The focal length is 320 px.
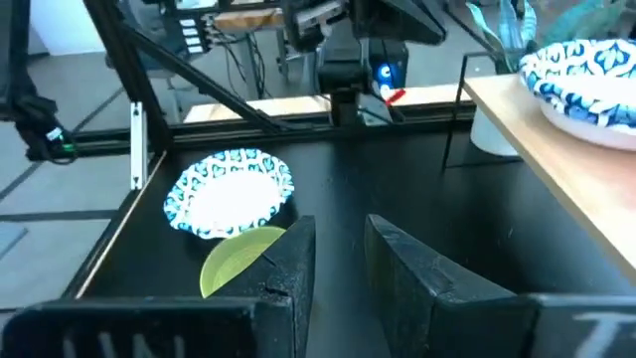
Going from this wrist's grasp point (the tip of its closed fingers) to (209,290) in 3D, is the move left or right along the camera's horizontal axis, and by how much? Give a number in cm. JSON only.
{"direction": "left", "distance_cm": 12.6}

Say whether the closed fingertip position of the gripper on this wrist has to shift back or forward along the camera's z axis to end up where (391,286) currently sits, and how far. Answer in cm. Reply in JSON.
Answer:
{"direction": "back", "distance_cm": 2.5}

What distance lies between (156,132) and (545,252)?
658 millimetres

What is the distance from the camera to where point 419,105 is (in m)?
0.66

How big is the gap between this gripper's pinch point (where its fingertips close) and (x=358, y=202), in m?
0.38

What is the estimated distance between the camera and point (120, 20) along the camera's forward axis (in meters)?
0.50

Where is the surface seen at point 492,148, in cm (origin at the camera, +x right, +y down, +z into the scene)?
(29.2, -5.1, 53.5)

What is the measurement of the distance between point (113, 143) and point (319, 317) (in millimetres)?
578

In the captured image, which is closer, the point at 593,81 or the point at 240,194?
the point at 593,81

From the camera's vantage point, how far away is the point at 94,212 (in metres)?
2.00

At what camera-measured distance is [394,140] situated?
60.0 cm

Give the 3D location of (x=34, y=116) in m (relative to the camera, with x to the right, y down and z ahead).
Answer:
(-0.552, -0.123, 0.629)

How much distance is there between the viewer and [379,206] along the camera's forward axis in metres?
0.47

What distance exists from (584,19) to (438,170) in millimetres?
272

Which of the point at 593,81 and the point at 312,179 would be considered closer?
the point at 593,81

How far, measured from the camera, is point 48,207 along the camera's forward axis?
6.828 ft

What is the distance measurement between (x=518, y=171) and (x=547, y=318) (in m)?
0.55

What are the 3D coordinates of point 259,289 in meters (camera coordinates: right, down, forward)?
(-0.011, 0.021, 0.061)

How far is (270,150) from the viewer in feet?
2.02

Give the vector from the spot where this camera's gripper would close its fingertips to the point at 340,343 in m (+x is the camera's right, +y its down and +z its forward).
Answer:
(0.014, 0.146, 0.216)

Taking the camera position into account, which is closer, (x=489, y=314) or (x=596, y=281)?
(x=489, y=314)

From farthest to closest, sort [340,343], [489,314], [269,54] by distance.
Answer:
[269,54] > [340,343] > [489,314]

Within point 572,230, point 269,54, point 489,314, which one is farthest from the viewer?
point 269,54

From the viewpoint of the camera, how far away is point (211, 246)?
1.457ft

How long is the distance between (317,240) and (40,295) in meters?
1.80

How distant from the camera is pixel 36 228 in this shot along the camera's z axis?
1935 millimetres

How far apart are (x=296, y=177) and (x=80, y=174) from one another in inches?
97.54
